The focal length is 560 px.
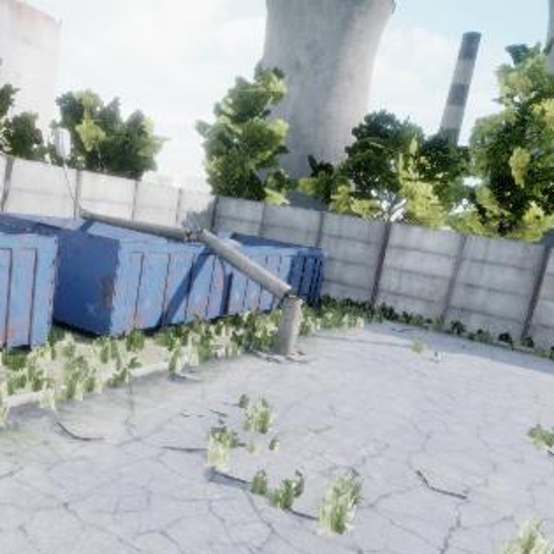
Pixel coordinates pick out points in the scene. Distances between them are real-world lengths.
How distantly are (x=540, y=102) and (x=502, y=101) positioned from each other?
7.62 ft

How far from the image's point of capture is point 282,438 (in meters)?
8.59

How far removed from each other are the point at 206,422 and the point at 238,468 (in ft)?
5.47

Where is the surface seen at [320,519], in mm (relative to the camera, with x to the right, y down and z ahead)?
(476, 2710, 6053)

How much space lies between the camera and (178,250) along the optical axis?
13.6m

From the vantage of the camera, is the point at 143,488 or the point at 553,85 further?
the point at 553,85

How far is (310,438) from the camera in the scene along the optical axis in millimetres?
8779

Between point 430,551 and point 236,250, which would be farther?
point 236,250

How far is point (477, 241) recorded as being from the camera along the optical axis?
22.4m

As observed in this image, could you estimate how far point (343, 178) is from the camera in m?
30.5

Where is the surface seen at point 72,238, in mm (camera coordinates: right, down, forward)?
(-4563, -814, 12280)

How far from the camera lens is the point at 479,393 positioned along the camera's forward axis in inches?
539

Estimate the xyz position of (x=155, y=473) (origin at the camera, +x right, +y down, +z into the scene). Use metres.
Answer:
(-1.52, 2.47, 6.68)

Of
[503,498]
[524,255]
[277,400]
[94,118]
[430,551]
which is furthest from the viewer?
[94,118]

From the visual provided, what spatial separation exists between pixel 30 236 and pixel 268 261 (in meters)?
9.08

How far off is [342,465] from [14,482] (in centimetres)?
447

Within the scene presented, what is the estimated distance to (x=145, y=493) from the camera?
617cm

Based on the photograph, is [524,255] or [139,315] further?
[524,255]

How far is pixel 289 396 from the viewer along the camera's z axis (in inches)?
423

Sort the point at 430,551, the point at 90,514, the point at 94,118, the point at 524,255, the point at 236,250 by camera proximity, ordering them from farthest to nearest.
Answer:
1. the point at 94,118
2. the point at 524,255
3. the point at 236,250
4. the point at 430,551
5. the point at 90,514

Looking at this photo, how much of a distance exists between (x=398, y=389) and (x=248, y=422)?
5235mm

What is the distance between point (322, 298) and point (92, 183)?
10.2 metres

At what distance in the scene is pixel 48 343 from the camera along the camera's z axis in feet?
34.3
